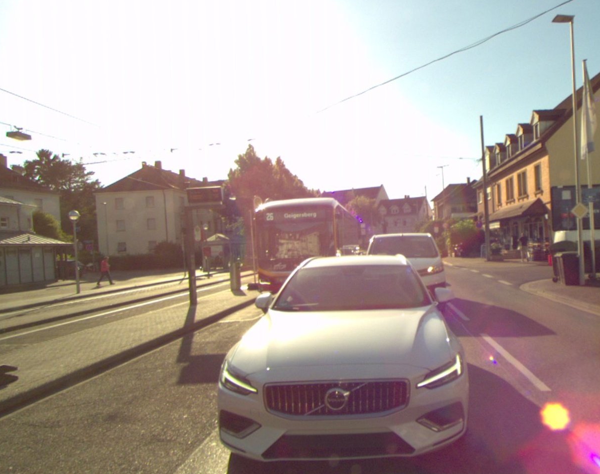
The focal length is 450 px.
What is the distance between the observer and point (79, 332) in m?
11.9

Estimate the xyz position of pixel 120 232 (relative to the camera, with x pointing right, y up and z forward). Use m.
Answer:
(-22.05, 0.51, 64.88)

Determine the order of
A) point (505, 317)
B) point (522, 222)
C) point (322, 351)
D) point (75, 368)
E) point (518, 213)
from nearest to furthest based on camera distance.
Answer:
point (322, 351) → point (75, 368) → point (505, 317) → point (518, 213) → point (522, 222)

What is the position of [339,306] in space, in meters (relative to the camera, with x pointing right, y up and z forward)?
(0.50, -0.80, 5.17)

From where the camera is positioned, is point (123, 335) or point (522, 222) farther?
point (522, 222)

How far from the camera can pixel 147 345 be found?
8.62 metres

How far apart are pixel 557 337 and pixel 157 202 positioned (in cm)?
6120

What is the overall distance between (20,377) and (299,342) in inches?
206

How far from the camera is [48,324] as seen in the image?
1308 cm

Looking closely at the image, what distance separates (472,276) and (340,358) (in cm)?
1801

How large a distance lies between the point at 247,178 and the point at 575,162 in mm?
39160

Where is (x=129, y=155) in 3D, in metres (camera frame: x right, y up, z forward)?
(-5.60, 2.81, 17.42)

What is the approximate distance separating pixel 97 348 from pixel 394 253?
6791 mm

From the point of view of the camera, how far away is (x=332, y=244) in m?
15.8

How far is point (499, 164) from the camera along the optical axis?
1508 inches

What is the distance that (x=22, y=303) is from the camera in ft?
66.7

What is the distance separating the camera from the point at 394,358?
3161 mm

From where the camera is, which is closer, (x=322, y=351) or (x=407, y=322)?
(x=322, y=351)

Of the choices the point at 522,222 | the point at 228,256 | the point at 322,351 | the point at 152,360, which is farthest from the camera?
the point at 228,256

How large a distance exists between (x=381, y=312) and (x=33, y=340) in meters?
9.10

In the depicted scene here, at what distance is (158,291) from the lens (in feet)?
75.5

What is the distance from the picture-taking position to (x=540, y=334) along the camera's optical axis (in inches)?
290

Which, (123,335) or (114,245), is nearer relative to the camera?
(123,335)
